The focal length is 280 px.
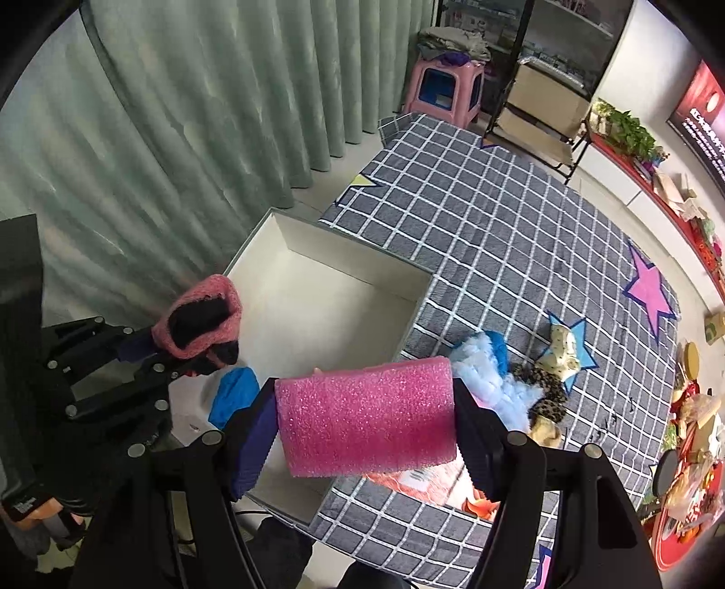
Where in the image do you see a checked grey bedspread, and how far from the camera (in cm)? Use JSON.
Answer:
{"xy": [499, 227], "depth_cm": 40.8}

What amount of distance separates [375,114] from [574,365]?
1337 mm

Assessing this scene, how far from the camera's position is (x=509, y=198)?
42.8 cm

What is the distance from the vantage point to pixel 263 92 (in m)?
0.585

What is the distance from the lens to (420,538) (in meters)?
0.258

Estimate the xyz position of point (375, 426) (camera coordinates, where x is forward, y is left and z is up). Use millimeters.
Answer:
(93, -4, -42)

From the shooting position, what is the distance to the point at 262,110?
0.630 m

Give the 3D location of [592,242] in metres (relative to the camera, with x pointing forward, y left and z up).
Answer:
(0.401, -0.444, 0.130)

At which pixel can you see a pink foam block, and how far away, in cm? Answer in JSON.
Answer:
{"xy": [363, 417], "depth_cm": 9.4}

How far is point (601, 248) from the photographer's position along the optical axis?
0.397m

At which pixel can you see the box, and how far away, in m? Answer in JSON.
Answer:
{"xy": [349, 254], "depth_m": 0.322}

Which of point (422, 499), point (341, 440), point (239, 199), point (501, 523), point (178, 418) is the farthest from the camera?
point (239, 199)

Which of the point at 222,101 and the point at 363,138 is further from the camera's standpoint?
the point at 363,138

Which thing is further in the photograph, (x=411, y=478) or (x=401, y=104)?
(x=401, y=104)

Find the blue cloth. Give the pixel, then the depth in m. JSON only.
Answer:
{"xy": [234, 394], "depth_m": 0.272}

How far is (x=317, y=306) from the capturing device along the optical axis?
0.363 meters

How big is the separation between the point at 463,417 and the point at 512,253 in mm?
380

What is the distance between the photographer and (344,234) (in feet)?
0.955

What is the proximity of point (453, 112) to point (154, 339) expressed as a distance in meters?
1.502

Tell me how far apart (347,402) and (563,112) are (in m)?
1.618

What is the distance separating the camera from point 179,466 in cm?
6.1

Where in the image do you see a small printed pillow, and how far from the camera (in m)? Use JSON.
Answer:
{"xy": [562, 349], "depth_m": 0.292}
